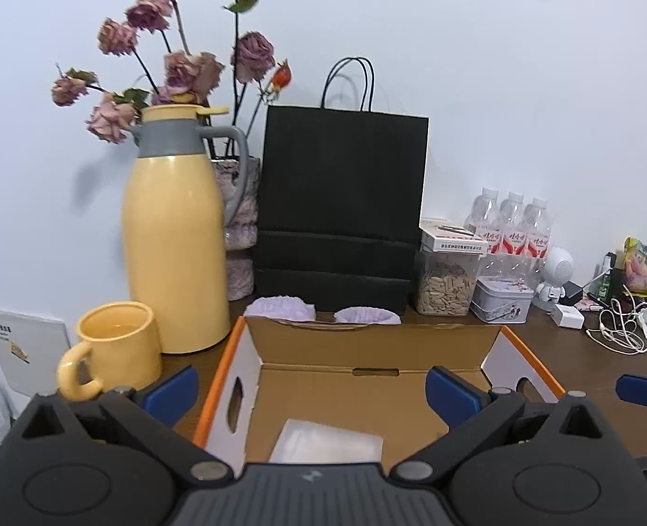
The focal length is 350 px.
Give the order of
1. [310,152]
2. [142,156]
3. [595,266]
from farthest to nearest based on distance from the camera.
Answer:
[595,266] → [310,152] → [142,156]

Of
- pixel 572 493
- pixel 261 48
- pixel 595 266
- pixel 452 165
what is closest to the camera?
pixel 572 493

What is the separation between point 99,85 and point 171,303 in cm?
54.3

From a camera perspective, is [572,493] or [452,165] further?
[452,165]

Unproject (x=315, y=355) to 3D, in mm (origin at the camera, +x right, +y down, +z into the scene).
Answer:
(-9, 110, 406)

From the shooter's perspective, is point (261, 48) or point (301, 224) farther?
point (301, 224)

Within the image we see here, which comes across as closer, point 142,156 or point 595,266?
point 142,156

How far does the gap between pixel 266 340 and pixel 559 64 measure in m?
0.804

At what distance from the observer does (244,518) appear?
0.044m

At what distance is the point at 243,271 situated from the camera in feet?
1.901

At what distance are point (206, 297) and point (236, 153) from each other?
22.9cm

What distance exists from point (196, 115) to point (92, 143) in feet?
1.357

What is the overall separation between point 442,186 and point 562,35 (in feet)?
1.633

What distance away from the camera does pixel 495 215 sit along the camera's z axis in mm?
628

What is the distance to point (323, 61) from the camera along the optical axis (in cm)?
56.4

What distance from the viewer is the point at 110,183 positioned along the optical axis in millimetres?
625

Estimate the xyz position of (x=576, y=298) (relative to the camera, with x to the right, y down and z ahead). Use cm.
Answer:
(58.2, 7.0, 64.4)

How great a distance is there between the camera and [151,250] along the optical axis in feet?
1.232

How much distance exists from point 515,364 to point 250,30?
68.7 cm

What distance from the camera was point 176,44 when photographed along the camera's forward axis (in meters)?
0.537

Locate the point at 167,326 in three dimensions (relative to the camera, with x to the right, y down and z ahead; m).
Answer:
(-0.195, 0.078, 0.401)

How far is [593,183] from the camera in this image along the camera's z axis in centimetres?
62.1

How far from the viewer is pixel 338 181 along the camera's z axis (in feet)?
1.733
